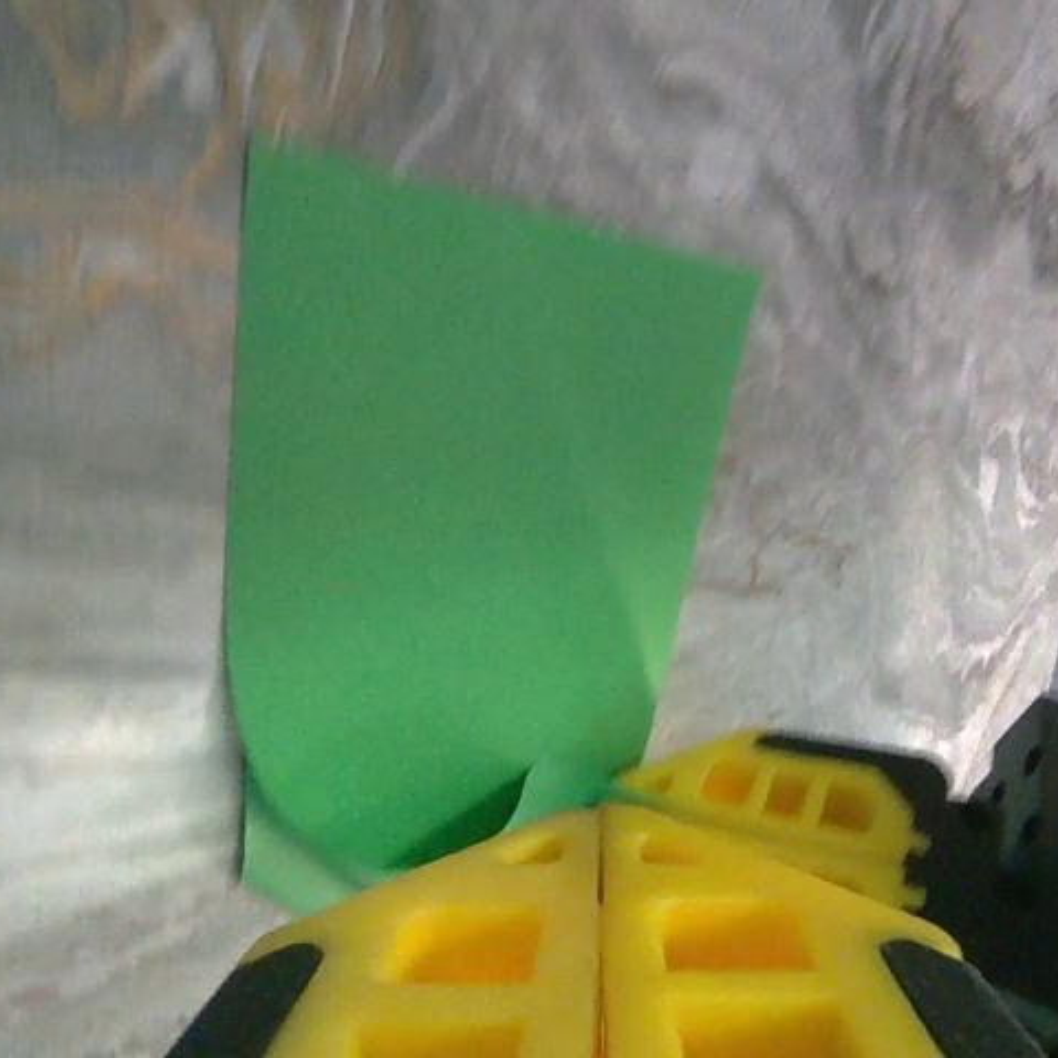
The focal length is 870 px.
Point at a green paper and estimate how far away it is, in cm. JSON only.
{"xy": [481, 386], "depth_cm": 13.8}
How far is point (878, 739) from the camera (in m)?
0.327
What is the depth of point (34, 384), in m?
0.091
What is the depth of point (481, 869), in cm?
7.5
